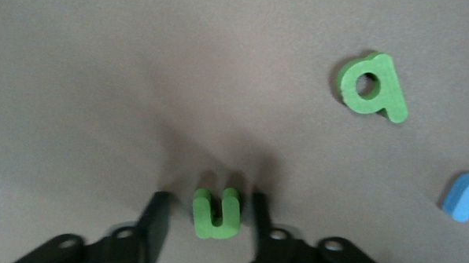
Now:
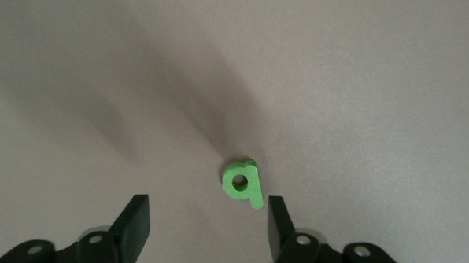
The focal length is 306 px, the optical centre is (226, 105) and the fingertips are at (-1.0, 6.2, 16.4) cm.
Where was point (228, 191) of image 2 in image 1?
[351, 105]
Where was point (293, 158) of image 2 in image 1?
[444, 35]
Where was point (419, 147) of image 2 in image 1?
out of view
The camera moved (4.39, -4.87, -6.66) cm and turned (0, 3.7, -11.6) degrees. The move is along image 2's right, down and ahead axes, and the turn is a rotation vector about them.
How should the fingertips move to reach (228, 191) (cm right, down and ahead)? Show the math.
Same point in image 1: (351, 105)
Lens distortion: small
Corrected for the turn = (351, 105) rotated by (0, -3.7, 11.6) degrees = (326, 128)
Parallax in x = 326 − 228 = 98 px
Pixels from centre = 326 − 226 = 100 px
Depth = (focal length × move right − pixels from centre × move ahead) ÷ parallax = (306 × 4.39 − 100 × (-6.66)) ÷ 98 = (1343.34 − (-666)) ÷ 98 = 2009.34 ÷ 98 = 20.5 cm
Right of the camera = (x − centre x) × depth ÷ focal length = (228 − 226) × 20.5 ÷ 306 = 0.1 cm
Down from the camera = (y − centre y) × depth ÷ focal length = (191 − 105) × 20.5 ÷ 306 = 5.8 cm
From the fingertips = (right, down, depth) − fingertips = (0.1, 5.8, 20.5) − (-1.0, 6.2, 16.4) = (1.1, -0.4, 4.1) cm
If I closed now, would that point be between the fingertips? no
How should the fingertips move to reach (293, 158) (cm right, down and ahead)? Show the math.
Same point in image 1: (444, 35)
Lens distortion: small
Corrected for the turn = (444, 35) rotated by (0, -3.7, 11.6) degrees = (425, 79)
Parallax in x = 425 − 293 = 132 px
Pixels from centre = 425 − 226 = 199 px
Depth = (focal length × move right − pixels from centre × move ahead) ÷ parallax = (306 × 4.39 − 199 × (-6.66)) ÷ 132 = (1343.34 − (-1325.34)) ÷ 132 = 2668.68 ÷ 132 = 20.2 cm
Right of the camera = (x − centre x) × depth ÷ focal length = (293 − 226) × 20.2 ÷ 306 = 4.4 cm
Down from the camera = (y − centre y) × depth ÷ focal length = (158 − 105) × 20.2 ÷ 306 = 3.5 cm
From the fingertips = (right, down, depth) − fingertips = (4.4, 3.5, 20.2) − (-1.0, 6.2, 16.4) = (5.4, -2.7, 3.8) cm
If I closed now, would that point be between the fingertips? no
